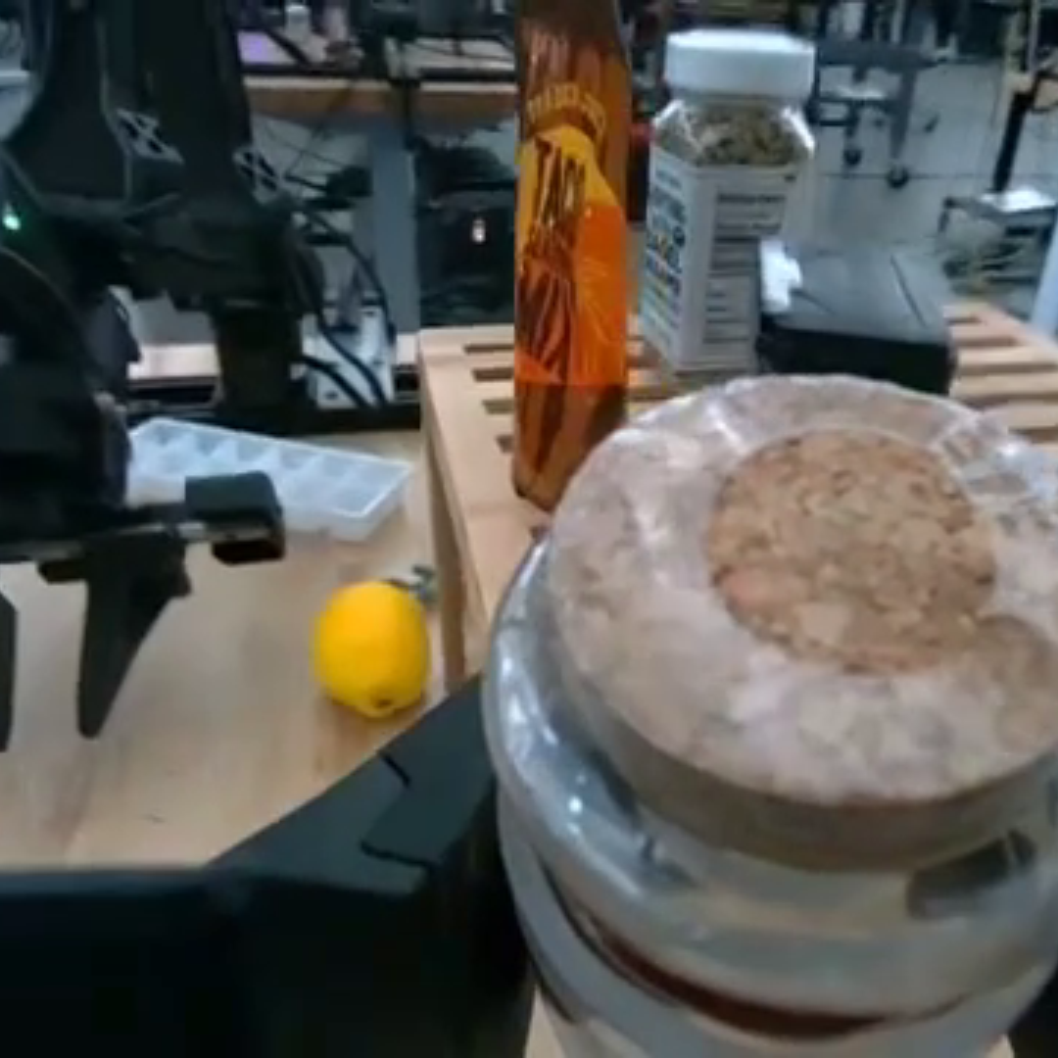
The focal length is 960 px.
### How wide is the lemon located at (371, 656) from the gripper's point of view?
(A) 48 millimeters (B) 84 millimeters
A

